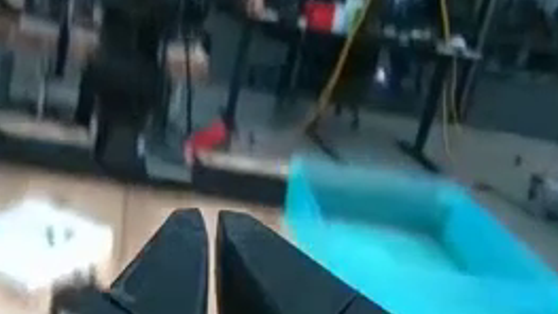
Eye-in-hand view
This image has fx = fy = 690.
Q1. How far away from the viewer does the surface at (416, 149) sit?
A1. About 4.33 meters

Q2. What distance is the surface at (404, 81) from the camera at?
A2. About 4.51 meters

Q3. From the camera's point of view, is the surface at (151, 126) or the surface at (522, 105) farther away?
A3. The surface at (522, 105)

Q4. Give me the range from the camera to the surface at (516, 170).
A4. About 4.71 meters

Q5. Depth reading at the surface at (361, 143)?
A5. About 4.19 meters

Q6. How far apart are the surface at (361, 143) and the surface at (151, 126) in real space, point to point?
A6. About 3.49 meters

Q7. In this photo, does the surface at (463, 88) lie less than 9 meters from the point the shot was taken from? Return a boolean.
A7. True

